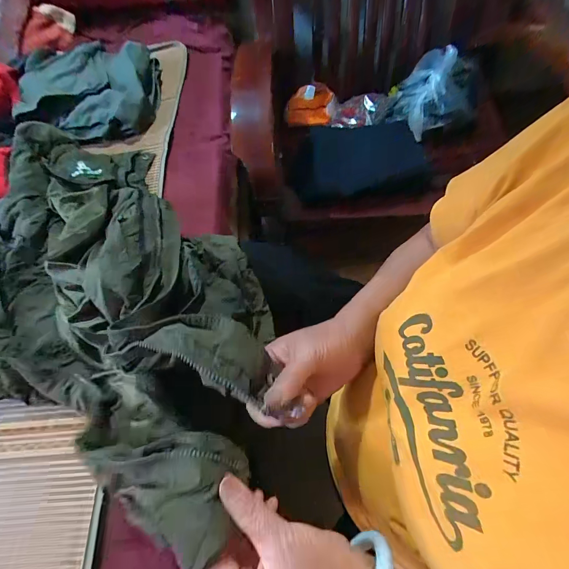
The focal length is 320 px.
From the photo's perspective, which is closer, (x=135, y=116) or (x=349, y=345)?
(x=349, y=345)

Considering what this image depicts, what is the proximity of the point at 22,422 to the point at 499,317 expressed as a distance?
1.701ft

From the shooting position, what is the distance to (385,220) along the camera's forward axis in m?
0.70

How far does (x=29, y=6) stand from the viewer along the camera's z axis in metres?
0.80

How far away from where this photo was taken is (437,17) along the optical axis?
0.80 m

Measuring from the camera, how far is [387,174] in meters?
0.74

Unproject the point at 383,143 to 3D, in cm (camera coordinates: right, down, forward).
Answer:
(24.2, -34.4, 78.6)

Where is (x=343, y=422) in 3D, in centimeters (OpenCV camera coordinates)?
(6.5, 15.2, 35.5)

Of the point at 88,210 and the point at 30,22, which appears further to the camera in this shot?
the point at 30,22

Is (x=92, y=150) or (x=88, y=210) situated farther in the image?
(x=92, y=150)

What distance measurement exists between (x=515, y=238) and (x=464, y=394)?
0.373 ft

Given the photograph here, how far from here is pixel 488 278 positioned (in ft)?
0.74

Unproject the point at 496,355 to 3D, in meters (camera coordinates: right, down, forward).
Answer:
(0.142, 0.048, 0.216)

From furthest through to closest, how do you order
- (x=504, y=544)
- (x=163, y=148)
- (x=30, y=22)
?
(x=30, y=22)
(x=163, y=148)
(x=504, y=544)

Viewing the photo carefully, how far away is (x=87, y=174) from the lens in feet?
1.83

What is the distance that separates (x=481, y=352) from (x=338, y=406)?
185 mm

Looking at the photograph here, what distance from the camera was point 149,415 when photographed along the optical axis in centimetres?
33.7

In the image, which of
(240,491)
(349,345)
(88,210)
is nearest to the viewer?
(240,491)

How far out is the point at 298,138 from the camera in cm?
80.6

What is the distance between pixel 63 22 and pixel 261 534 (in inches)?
45.92

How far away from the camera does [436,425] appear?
0.24 meters

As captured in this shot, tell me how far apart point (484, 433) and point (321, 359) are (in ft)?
0.44

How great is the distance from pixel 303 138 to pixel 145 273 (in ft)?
1.91
